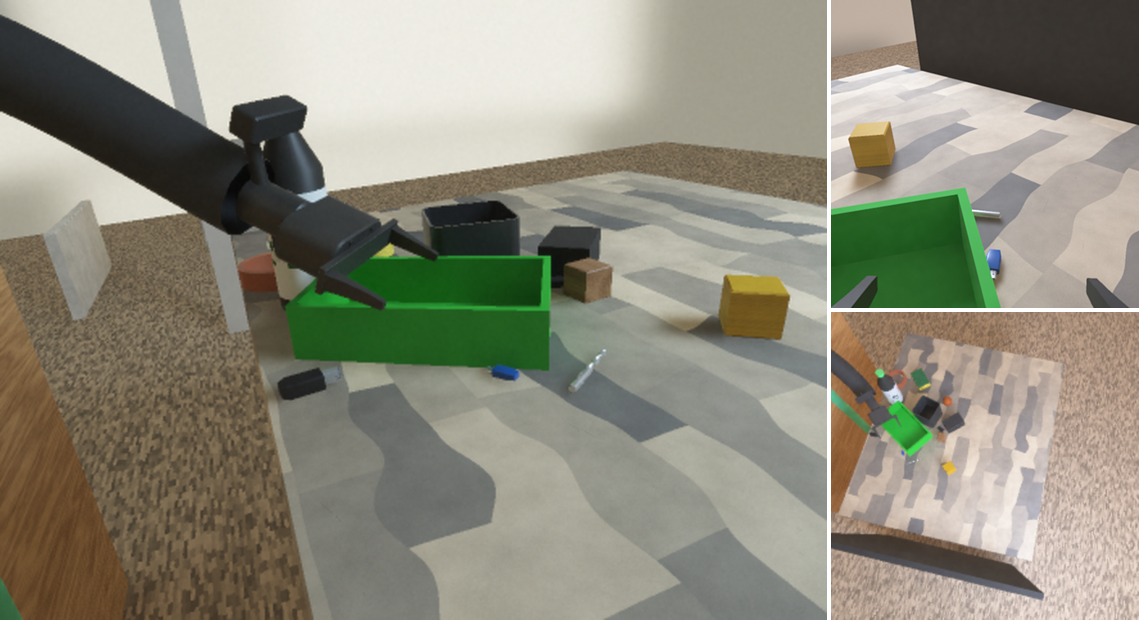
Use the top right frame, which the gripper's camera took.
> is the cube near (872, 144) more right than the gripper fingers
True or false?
false
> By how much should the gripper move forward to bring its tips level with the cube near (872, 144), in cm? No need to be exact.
approx. 24cm
